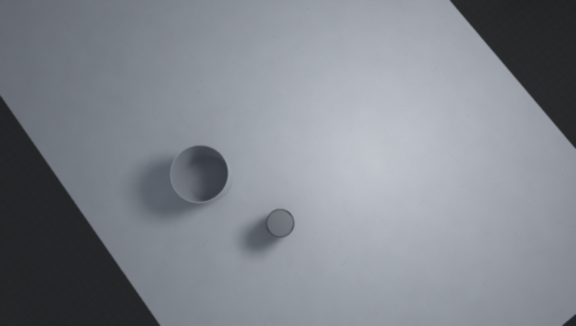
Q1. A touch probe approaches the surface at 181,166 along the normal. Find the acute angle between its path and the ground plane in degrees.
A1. Approximately 3 degrees.

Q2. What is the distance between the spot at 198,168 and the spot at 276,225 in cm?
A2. Approximately 27.6 cm.

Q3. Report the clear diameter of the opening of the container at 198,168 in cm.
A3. Approximately 13.0 cm.

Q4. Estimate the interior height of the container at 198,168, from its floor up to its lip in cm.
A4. Approximately 12.8 cm.

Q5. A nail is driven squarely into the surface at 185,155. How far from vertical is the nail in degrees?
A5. Approximately 87 degrees.

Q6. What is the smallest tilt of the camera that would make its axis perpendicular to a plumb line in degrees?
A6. Approximately 83 degrees.

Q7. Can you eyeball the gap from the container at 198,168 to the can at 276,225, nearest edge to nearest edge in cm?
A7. Approximately 11.6 cm.

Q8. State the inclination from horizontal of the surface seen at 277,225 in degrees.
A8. Approximately 0 degrees.

